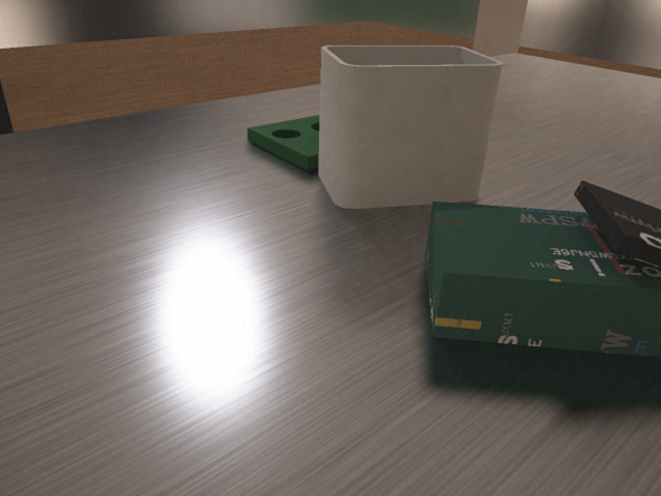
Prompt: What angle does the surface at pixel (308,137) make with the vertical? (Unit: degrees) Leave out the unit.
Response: 90

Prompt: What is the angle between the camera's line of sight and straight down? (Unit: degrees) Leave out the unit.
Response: 61

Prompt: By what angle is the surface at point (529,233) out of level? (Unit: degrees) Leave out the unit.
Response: 0

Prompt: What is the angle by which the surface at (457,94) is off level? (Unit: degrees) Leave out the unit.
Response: 90

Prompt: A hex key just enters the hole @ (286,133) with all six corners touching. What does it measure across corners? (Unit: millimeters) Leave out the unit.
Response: 22

